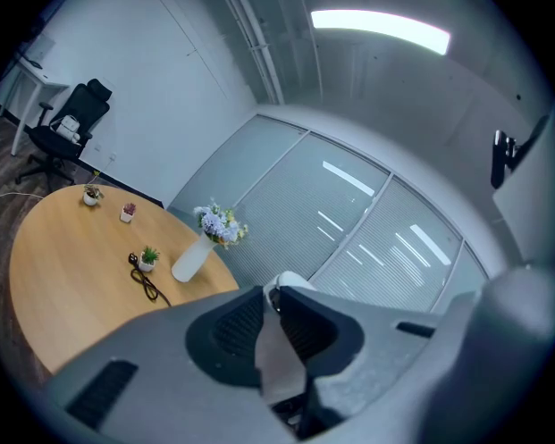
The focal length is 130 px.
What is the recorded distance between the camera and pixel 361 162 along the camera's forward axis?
1250mm

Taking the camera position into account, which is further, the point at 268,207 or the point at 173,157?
the point at 173,157

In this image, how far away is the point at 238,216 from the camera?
1420 mm

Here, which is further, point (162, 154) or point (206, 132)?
point (206, 132)

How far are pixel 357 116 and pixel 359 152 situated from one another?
72.7 centimetres

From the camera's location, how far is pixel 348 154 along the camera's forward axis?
51.62 inches

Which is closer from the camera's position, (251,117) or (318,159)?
(318,159)

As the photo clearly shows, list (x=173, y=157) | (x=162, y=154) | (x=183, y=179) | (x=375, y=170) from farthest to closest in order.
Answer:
(x=183, y=179)
(x=173, y=157)
(x=162, y=154)
(x=375, y=170)

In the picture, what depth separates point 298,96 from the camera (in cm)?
182.5

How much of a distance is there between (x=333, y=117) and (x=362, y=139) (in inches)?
21.74

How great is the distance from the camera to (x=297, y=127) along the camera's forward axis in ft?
5.287

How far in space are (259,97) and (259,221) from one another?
2.304 metres

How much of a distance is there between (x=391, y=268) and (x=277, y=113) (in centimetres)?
246.6

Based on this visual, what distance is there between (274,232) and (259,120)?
74.34 inches

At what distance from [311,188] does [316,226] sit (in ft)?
1.310

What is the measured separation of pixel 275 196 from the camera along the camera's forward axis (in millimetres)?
1377

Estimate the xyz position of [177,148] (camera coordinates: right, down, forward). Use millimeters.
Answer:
(-1433, -1052, 1514)

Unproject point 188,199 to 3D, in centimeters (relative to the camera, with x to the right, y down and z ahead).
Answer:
(-129.9, -32.3, 173.0)

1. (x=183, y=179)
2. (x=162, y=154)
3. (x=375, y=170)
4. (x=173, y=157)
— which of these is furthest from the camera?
(x=183, y=179)

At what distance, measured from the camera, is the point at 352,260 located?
101.7 cm

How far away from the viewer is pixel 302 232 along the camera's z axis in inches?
47.40

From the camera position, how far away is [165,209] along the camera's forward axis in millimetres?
1815

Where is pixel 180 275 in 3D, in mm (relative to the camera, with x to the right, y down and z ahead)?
(-387, 217, 448)
